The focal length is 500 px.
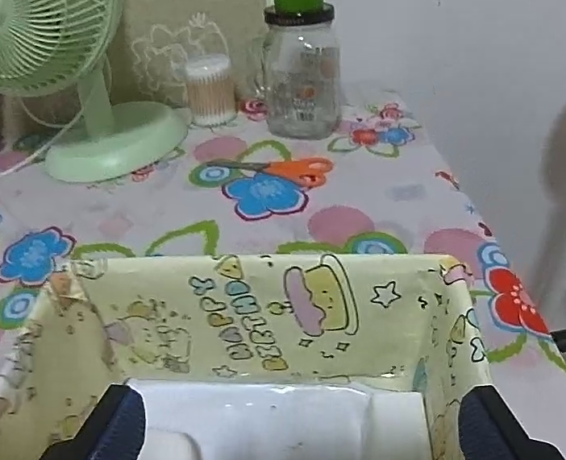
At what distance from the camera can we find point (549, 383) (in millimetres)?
264

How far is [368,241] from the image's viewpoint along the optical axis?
38.7cm

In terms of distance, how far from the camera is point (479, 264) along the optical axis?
35.6cm

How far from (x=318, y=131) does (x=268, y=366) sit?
326 millimetres

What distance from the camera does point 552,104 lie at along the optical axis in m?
0.68

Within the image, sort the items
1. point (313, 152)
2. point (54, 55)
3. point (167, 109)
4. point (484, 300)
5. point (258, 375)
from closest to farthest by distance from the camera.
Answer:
point (258, 375)
point (484, 300)
point (54, 55)
point (313, 152)
point (167, 109)

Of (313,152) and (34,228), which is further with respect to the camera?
(313,152)

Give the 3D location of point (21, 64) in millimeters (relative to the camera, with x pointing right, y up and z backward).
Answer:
(-238, 153, -391)

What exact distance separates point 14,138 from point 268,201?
0.43 meters

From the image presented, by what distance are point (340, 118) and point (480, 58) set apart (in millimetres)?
261

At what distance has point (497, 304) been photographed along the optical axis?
12.66 inches

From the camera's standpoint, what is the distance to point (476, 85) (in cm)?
66.4

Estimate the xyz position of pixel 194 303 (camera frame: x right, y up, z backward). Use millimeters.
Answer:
(-42, -35, -234)

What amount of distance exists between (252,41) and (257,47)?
0.036 feet

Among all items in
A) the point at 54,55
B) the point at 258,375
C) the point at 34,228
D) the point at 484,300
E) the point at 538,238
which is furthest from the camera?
the point at 538,238

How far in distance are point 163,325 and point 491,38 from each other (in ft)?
1.99

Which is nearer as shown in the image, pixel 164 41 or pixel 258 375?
pixel 258 375

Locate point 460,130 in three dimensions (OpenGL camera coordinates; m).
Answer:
(0.266, 0.153, -0.706)

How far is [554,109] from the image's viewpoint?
691mm

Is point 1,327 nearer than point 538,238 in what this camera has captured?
Yes

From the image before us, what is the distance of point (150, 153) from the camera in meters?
0.52

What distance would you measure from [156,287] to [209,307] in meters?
0.03

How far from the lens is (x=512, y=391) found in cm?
26.3
